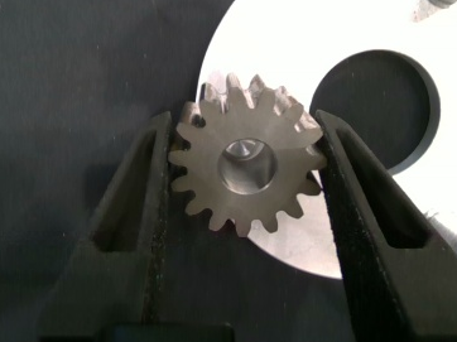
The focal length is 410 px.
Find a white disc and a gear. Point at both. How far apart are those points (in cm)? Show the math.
White disc: at (331, 5), depth ≈ 14.8 cm
Gear: at (250, 131), depth ≈ 10.4 cm
Gap across the image ≈ 5.8 cm
Depth gap = 14.8 − 10.4 = 4.4 cm
Distance = √(gap across the image² + depth gap²) = √(5.8² + 4.4²) = 7.3 cm
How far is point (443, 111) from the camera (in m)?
0.155
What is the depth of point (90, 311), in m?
0.065
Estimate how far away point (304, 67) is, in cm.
15.3
